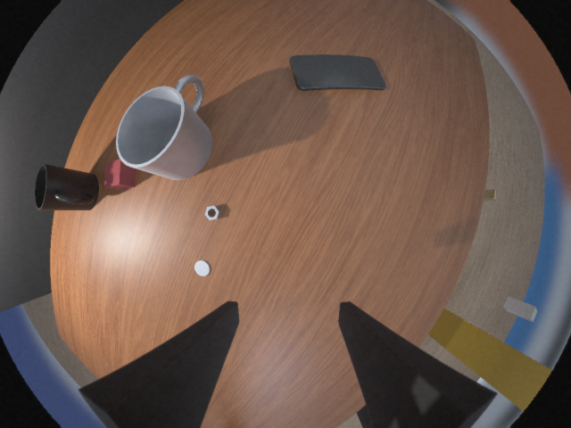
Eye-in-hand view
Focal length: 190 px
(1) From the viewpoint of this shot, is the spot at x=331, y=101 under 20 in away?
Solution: yes
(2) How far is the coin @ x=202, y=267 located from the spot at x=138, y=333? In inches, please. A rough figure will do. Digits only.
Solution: 8
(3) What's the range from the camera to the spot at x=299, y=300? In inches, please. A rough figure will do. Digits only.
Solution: 9
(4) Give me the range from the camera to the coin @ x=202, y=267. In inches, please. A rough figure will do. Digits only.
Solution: 9
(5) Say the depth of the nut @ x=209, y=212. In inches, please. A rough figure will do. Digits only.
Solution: 9
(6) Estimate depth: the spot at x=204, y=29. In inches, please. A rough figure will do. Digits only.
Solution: 9
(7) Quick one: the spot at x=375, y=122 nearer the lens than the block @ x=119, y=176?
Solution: no
